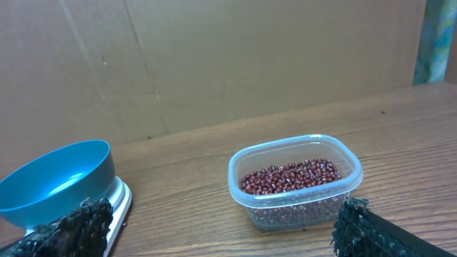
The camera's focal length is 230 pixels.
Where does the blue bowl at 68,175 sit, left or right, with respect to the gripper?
Confirmed: left.
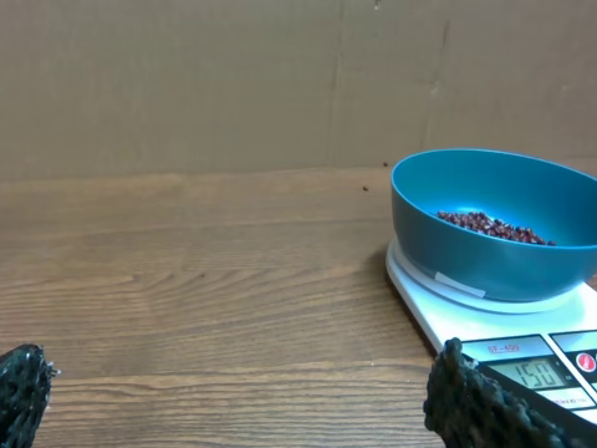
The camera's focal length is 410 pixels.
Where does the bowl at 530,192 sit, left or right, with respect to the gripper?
Confirmed: right.
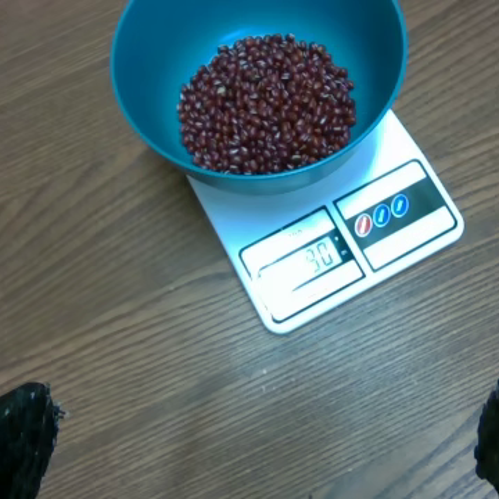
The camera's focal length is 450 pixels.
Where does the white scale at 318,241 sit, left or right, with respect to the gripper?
Confirmed: right.
